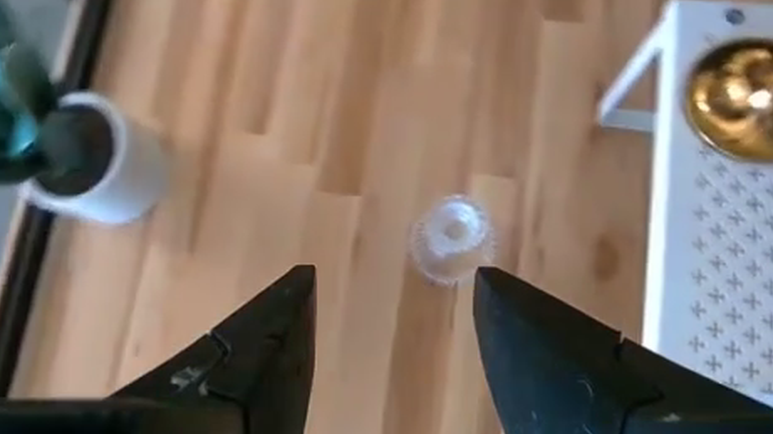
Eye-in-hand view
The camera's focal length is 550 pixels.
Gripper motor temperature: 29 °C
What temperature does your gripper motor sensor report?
29 °C

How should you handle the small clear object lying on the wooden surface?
Grip it gently from its sides and lift it slowly, as it may be fragile.

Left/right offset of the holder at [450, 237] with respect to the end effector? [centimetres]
right by 6

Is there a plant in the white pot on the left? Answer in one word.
Yes

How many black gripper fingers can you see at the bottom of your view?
There are two black gripper fingers.

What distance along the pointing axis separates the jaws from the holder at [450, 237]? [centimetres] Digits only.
23

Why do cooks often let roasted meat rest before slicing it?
Resting helps the meat keep more of its juices when it is cut.

